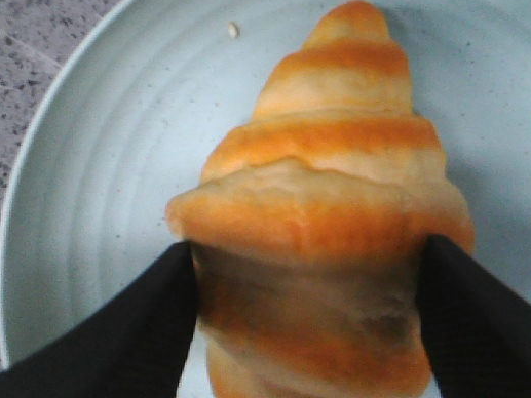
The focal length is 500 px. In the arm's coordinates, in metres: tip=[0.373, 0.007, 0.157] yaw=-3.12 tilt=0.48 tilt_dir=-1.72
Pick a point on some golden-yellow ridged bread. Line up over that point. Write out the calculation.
Golden-yellow ridged bread: pixel (317, 202)
Spot straight below the gripper: (317, 277)
Gap right in the image ≈ 0.000 m
Gap up in the image ≈ 0.017 m
Image right, in the arm's axes = (cos(yaw), sin(yaw)) = (cos(-3.12), sin(-3.12)) = (-1.000, -0.022)
Image up, in the arm's axes = (-sin(yaw), cos(yaw)) = (0.022, -1.000)
Move = gap right × image right + gap up × image up = 0.000 × (-1.000, -0.022) + 0.017 × (0.022, -1.000) = (0.000, -0.017) m
Goal = tip + move = (0.373, 0.007) + (0.000, -0.017) = (0.373, -0.010) m
Distance to move = √(0.000² + (-0.017)²) = 0.017 m
Lined up before the move (within 0.02 m)? 0.017 < 0.02, so yes
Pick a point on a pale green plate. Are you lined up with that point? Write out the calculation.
Pale green plate: pixel (526, 65)
Spot straight below the gripper: (317, 277)
Gap right in the image ≈ 0.076 m
Gap up in the image ≈ 0.060 m
Image right, in the arm's axes = (cos(yaw), sin(yaw)) = (cos(-3.12), sin(-3.12)) = (-1.000, -0.022)
Image up, in the arm's axes = (-sin(yaw), cos(yaw)) = (0.022, -1.000)
Move = gap right × image right + gap up × image up = 0.076 × (-1.000, -0.022) + 0.060 × (0.022, -1.000) = (-0.075, -0.062) m
Goal = tip + move = (0.373, 0.007) + (-0.075, -0.062) = (0.298, -0.055) m
Distance to move = √((-0.075)² + (-0.062)²) = 0.097 m
Lined up (within 0.02 m)? 0.097 ≥ 0.02, so no
